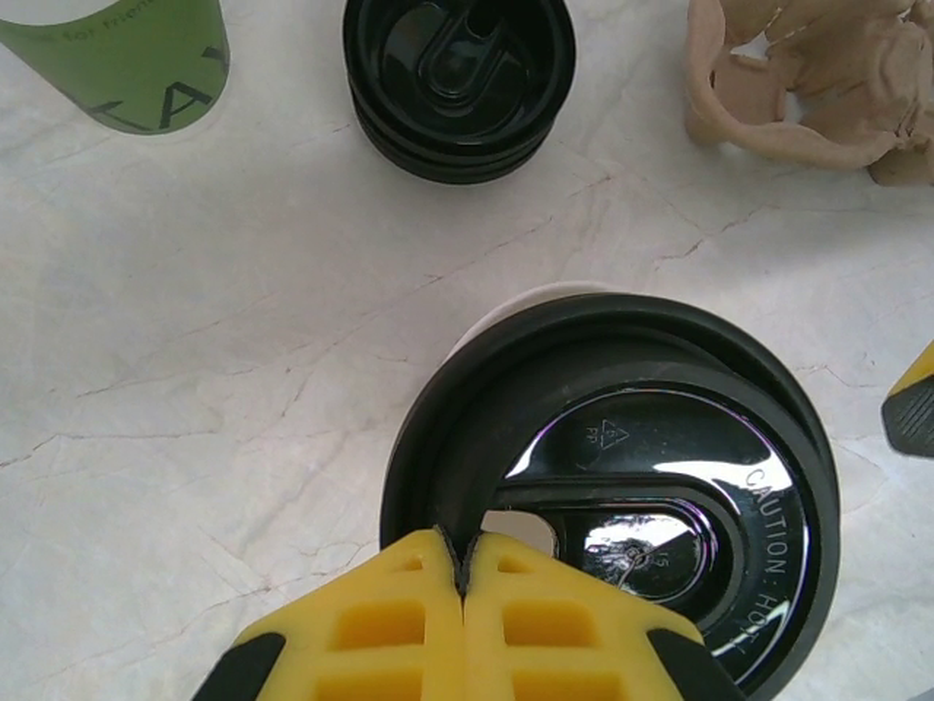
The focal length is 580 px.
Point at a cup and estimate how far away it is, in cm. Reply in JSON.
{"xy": [143, 64], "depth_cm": 18.3}
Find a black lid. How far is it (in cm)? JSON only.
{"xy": [458, 81], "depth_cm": 23.1}
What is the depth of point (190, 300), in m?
0.238
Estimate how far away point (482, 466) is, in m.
0.088
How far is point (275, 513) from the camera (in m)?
0.234
